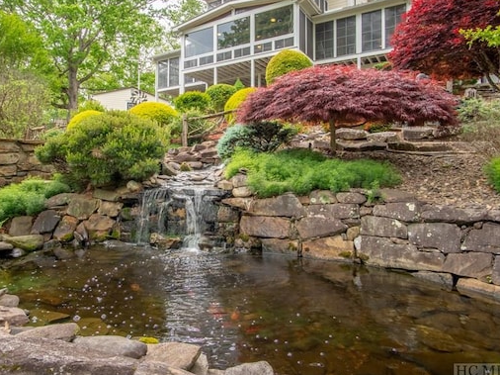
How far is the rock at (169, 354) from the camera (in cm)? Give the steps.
Opposite edges: (147, 346), (198, 356)
True size ≈ 36.8 cm
Size in the image = sqrt((198 - 147)^2 + (356 - 346)^2) = 52 px
Focal length ≈ 330 px
Depth = focal length * true size / size in the image = 330 * 36.8 / 52 = 233.5 cm
